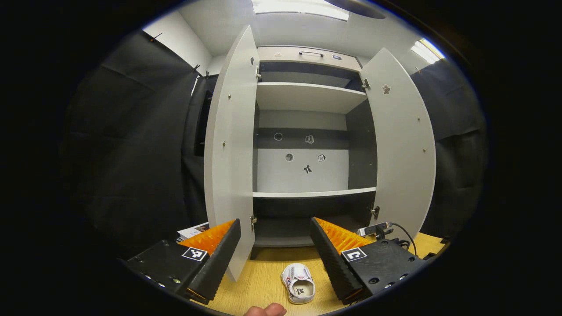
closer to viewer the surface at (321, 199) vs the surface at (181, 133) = The surface at (321, 199)
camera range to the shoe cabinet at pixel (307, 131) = 0.680 metres
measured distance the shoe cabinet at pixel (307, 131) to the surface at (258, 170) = 0.333 metres
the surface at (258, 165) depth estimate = 0.684 metres
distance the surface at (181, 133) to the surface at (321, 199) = 0.980 metres
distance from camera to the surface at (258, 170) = 0.684 metres
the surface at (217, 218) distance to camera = 0.170 metres
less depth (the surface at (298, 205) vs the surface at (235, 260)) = The surface at (235, 260)
